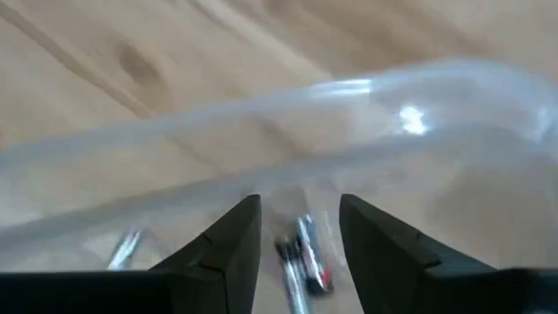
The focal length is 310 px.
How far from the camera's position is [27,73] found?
0.752ft

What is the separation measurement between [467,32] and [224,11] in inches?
5.20

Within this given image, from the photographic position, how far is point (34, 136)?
240 millimetres

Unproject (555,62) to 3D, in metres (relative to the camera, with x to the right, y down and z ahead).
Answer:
(0.133, -0.045, 0.149)

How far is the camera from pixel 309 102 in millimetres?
181

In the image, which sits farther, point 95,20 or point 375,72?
point 95,20

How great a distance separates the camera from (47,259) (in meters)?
0.262

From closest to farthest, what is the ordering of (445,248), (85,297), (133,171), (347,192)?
(85,297) < (445,248) < (347,192) < (133,171)

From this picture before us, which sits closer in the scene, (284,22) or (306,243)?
(284,22)

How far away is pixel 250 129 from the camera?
193 mm

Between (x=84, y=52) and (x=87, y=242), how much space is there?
0.485 ft

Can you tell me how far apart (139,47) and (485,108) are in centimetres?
20.7

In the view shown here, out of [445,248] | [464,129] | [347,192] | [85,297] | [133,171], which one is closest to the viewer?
[85,297]

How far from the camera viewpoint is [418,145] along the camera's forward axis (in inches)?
6.75

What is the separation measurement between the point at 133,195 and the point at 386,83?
0.188 metres

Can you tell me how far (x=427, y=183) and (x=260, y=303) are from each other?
0.450 feet

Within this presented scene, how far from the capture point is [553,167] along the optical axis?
15.8 cm

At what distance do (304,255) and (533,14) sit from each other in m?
0.175

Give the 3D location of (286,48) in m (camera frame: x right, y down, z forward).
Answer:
(0.004, -0.063, 0.178)

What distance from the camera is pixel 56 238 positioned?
10.06 inches

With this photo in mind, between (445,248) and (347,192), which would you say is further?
(347,192)

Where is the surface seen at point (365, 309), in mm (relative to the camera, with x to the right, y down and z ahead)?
(24, 42, 86)

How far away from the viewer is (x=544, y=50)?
0.149 metres
